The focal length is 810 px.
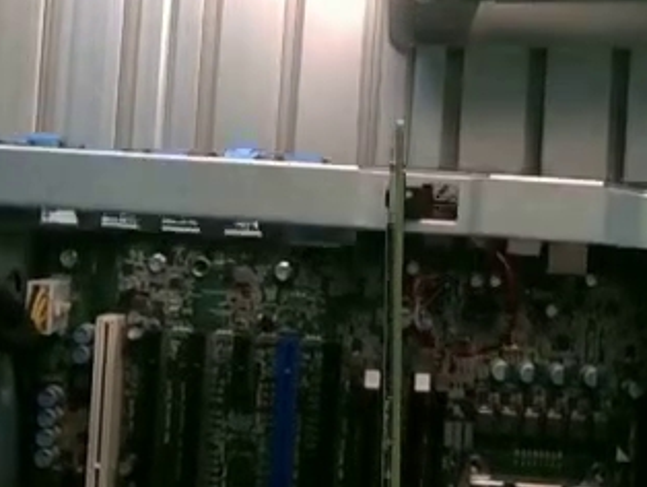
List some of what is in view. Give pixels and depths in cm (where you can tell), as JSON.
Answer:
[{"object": "ram", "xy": [398, 358]}, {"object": "motherboard", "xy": [522, 419], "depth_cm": 36.4}]

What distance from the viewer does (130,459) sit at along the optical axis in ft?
1.233

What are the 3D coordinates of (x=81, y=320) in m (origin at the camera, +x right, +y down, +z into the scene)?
(-0.112, 0.036, 0.381)

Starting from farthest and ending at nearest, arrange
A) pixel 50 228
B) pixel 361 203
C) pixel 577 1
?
pixel 50 228 → pixel 577 1 → pixel 361 203

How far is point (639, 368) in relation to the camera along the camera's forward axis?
36.4 cm

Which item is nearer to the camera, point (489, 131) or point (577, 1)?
point (577, 1)

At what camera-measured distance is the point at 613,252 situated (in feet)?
1.198

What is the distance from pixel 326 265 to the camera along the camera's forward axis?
1.230 ft

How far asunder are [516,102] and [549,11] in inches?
1.79

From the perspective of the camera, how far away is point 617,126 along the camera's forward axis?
38.3 centimetres

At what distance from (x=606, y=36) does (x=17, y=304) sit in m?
0.296

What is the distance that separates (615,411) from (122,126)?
0.874ft

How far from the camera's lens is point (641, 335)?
1.196ft

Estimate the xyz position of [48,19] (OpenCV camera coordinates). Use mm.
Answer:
(-134, -109, 399)

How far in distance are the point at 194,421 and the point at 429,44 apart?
0.209 meters

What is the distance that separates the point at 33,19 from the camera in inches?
15.72

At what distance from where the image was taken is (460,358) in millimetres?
370

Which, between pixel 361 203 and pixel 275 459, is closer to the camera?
pixel 361 203
